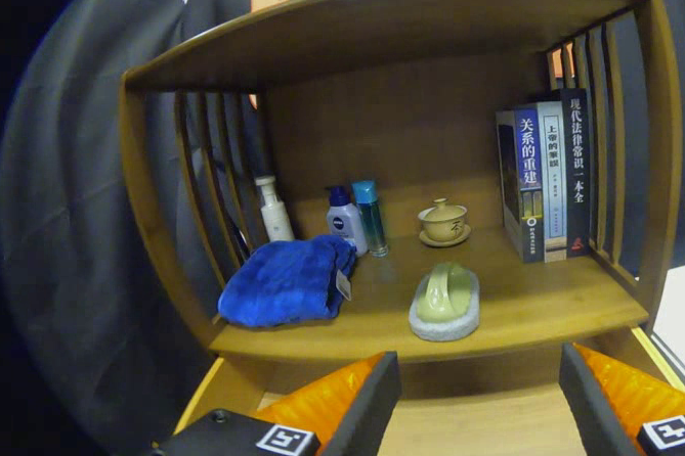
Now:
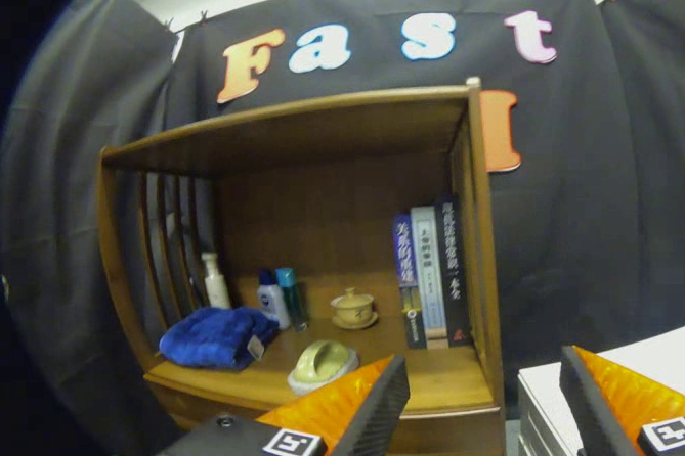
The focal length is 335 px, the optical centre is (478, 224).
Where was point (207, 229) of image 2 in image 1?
[258, 150]
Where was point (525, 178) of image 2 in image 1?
hidden
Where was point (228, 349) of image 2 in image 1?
[318, 293]
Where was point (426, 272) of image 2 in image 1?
[552, 173]
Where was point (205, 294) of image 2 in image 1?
[263, 228]
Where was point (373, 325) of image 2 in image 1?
[465, 240]
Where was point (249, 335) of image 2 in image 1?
[334, 271]
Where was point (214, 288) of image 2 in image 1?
[273, 219]
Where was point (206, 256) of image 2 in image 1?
[261, 181]
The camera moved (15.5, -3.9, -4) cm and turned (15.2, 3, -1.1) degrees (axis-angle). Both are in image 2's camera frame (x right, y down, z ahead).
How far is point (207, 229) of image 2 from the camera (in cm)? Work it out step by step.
Same point in image 1: (258, 150)
Lens distortion: too large to triangulate
Depth ~ 55.2 cm
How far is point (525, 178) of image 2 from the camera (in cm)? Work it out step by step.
Same point in image 1: hidden, so can't triangulate
Depth ~ 104.5 cm
